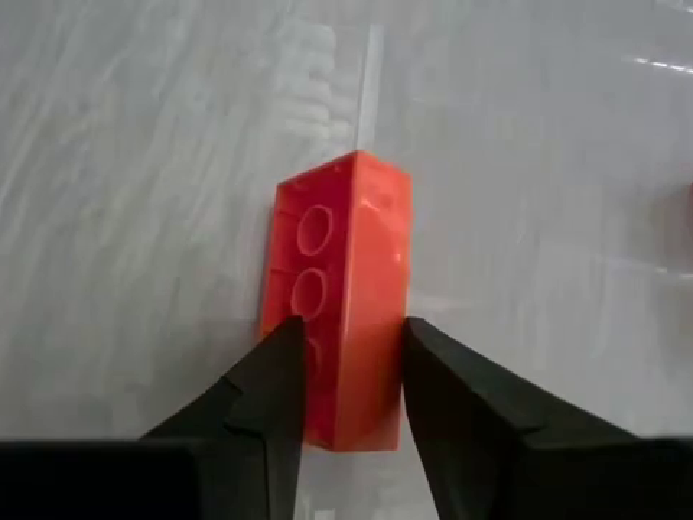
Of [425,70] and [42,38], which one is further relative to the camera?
[425,70]

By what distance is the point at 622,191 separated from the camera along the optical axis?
167 mm

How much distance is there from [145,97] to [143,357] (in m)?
0.07

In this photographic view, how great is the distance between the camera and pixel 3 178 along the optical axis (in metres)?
0.11

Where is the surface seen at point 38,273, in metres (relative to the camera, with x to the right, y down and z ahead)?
(-0.078, 0.003, 0.112)

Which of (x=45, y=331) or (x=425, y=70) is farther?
(x=425, y=70)

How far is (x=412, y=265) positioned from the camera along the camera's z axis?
0.14 meters

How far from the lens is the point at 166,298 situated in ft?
0.39

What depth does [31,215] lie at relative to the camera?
11.4 centimetres

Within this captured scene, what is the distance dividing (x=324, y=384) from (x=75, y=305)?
6.8cm

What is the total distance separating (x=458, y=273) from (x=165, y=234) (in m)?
0.09

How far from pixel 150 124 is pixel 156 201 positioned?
0.074 ft

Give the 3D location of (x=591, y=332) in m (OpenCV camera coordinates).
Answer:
(0.075, 0.023, 0.153)

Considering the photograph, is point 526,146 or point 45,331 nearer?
point 45,331

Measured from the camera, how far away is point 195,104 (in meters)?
0.13

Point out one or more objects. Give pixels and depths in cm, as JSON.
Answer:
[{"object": "orange brick", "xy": [337, 319], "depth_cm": 9.6}]

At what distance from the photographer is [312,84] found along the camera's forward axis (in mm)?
144

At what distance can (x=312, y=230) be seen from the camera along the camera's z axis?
0.359 ft
